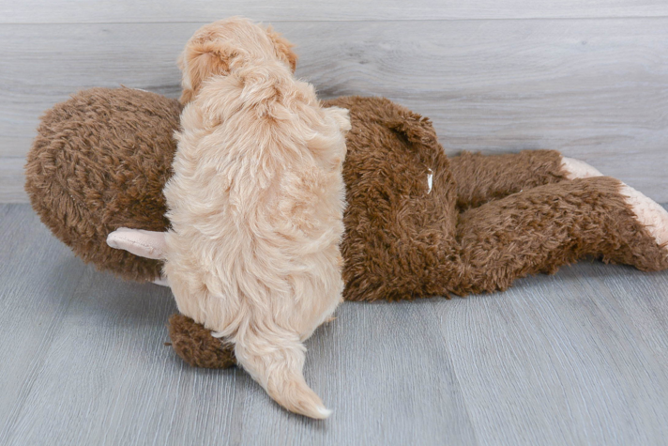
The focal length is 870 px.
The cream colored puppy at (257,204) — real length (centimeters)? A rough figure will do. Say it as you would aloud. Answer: Thirty centimetres.
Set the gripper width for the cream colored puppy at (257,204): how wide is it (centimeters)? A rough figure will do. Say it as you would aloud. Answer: Thirteen centimetres.
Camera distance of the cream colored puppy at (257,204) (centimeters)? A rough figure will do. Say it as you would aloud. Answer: Sixty-five centimetres.
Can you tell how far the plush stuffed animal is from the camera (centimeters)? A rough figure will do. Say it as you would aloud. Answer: Seventy-six centimetres.
